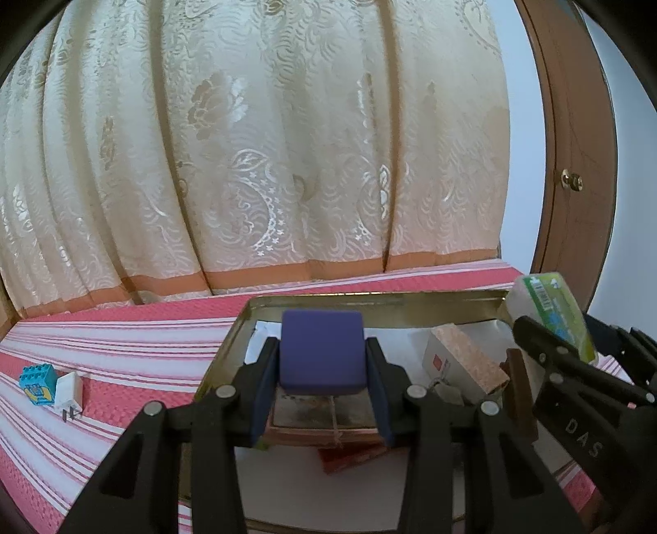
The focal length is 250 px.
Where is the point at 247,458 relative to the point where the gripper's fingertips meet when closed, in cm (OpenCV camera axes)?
(-5.1, 8.8, 0.6)

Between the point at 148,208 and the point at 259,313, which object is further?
the point at 148,208

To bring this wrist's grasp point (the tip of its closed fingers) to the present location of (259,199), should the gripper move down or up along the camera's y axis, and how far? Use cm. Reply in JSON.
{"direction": "up", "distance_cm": 13.8}

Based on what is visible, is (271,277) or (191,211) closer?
(191,211)

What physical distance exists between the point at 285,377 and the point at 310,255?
0.272m

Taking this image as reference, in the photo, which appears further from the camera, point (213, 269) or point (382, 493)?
point (213, 269)

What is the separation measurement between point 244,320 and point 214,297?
0.149 metres

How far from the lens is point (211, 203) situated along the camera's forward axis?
296mm

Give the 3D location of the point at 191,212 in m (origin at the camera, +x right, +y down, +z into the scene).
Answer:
(-0.177, -0.093, 0.301)

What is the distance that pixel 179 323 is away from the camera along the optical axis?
0.950ft

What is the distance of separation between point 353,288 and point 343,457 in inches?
9.99

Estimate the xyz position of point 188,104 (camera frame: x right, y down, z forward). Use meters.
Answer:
(-0.168, -0.224, 0.226)

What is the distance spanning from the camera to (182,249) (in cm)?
31.1

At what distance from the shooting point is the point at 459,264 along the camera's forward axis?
40.0 centimetres

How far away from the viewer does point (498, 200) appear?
346 mm

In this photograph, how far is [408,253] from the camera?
0.374 meters

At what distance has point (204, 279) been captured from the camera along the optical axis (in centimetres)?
34.5

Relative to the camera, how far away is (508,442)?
4.8 cm

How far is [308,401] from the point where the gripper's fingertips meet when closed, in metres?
0.037

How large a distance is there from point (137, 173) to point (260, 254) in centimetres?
21.1

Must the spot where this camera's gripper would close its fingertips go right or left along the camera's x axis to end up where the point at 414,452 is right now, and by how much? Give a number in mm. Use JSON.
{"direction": "right", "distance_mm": 26}

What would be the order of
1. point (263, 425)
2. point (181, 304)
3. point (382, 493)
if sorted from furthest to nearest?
point (181, 304)
point (382, 493)
point (263, 425)

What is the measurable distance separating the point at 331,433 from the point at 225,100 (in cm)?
34.0

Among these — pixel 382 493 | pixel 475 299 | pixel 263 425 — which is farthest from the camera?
pixel 475 299

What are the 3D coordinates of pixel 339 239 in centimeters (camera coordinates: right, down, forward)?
(2.6, -5.9, 35.3)

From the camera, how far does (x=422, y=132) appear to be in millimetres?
266

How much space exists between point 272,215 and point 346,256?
0.403 feet
